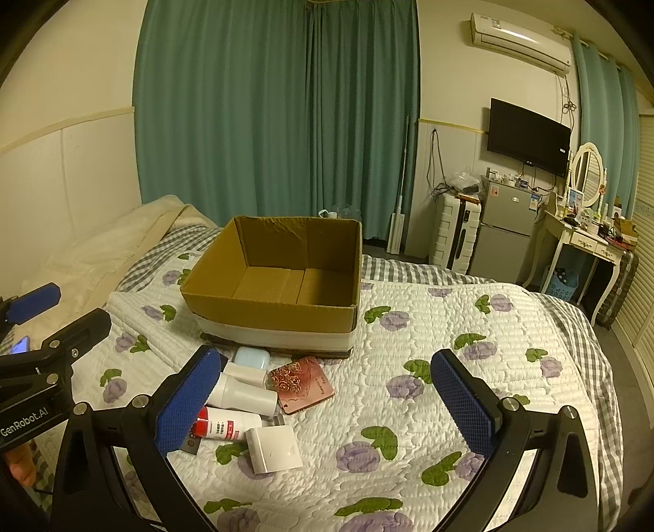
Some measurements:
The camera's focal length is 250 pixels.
Operator: Give a pixel on a small white box, and its distance along the optical axis in cm.
Robot: (x=274, y=448), 20.4 centimetres
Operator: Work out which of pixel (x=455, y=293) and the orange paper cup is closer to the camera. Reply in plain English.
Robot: I can't see the orange paper cup here.
Operator: Compute the depth of the fridge in camera coordinates. Reply in plain English.
Robot: Somewhere near 136.1 centimetres.
Operator: Need depth of pixel (x=275, y=136) from the camera. Reply in plain English.
Robot: Close to 156.7 centimetres.
Operator: Camera-to-pink floral card range? Reply in plain English.
Robot: 29.2 centimetres or so.
Operator: distance from camera to pixel (x=376, y=190)? Reply in plain English.
Robot: Close to 207.1 centimetres.
